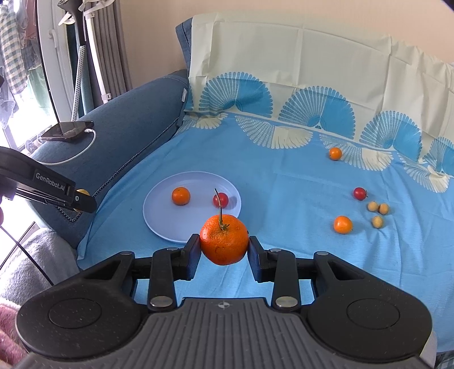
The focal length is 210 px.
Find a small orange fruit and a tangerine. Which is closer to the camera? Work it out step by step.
Small orange fruit: at (180, 195), depth: about 42.5 cm
Tangerine: at (334, 153), depth: about 54.0 cm
Compare the depths: 42.5 < 54.0
Answer: small orange fruit
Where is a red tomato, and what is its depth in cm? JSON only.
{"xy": [224, 199], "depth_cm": 42.6}
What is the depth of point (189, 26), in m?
0.618
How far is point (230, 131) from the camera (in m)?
0.648
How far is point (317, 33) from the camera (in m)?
0.497
